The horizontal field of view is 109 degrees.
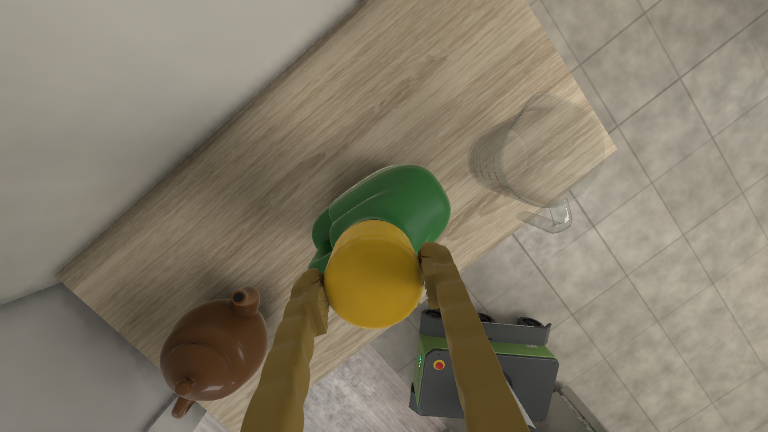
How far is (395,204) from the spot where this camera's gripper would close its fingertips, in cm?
8.2

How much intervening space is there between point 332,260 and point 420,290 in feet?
0.171

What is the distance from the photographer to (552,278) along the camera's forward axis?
1.393 metres

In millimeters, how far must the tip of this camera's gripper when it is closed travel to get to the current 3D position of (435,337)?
1225

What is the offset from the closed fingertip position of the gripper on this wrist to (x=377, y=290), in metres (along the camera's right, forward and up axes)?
(0.002, -0.013, -0.005)

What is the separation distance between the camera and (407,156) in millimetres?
453

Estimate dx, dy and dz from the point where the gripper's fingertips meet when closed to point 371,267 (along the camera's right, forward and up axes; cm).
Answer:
(-0.1, -1.6, 0.8)

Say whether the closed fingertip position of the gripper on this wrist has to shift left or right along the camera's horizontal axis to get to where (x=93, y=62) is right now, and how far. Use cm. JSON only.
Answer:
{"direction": "left", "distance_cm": 21.9}

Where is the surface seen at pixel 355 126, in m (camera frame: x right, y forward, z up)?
(-0.045, 0.441, 0.141)

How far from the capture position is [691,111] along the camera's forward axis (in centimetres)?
127.4

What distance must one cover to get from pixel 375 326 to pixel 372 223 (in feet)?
0.202

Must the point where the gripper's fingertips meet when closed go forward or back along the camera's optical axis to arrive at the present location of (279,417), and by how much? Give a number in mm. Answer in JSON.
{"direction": "back", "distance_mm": 96}

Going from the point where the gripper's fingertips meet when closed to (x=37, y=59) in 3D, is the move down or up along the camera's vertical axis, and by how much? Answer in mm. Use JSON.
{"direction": "up", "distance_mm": 142}

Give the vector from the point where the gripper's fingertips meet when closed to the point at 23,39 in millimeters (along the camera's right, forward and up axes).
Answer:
(-218, 4, 146)

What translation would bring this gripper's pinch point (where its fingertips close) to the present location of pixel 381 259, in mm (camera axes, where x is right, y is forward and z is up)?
(5, -16, 12)

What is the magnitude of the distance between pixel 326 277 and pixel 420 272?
0.052m

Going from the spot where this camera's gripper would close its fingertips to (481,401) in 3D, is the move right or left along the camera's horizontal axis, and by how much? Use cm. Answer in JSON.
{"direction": "right", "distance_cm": 2.8}

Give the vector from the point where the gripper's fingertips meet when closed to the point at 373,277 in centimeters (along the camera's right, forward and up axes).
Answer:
(0.0, -1.4, 0.2)

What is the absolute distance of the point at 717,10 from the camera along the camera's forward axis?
47.32 inches

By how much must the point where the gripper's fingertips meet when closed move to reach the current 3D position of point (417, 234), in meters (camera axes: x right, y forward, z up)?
(0.035, 0.071, 0.020)
